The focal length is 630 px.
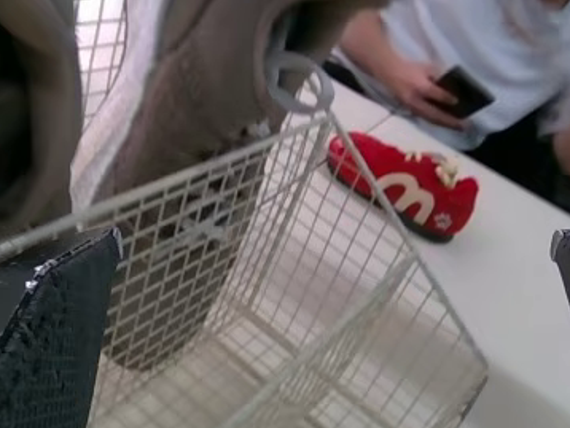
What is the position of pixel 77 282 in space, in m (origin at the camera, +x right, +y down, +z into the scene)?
(-0.027, 0.009, 0.081)

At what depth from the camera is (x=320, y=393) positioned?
390 mm

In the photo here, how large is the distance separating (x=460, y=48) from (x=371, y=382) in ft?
2.493

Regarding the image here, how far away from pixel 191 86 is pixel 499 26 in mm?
940

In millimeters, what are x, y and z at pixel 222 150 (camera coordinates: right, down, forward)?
(-26, -27, 260)

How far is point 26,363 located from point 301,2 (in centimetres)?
19.2

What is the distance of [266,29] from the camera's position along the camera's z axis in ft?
0.739

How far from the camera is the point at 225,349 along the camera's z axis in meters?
0.418

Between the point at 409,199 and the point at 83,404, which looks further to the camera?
the point at 409,199

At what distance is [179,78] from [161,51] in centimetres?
1.6

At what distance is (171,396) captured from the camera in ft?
1.242

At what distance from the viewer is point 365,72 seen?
3.275 feet

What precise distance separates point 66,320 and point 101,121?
0.211 metres

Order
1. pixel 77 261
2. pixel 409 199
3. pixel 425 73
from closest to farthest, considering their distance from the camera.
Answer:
pixel 77 261
pixel 409 199
pixel 425 73

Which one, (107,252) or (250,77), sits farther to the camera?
(250,77)

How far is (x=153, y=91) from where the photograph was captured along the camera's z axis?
248 millimetres

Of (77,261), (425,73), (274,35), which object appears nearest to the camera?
(77,261)

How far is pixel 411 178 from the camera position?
0.594 meters

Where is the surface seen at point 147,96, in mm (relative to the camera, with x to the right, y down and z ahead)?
(-55, -47, 250)

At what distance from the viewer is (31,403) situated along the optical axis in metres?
0.068

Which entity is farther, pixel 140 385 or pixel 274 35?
pixel 140 385

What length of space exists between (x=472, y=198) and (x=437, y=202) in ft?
0.117

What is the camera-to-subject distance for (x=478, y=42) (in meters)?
1.034
